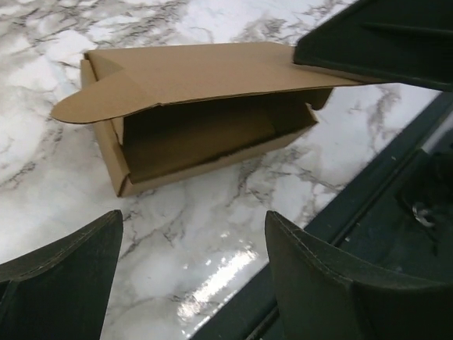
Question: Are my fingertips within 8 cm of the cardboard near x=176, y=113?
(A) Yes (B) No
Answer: (B) No

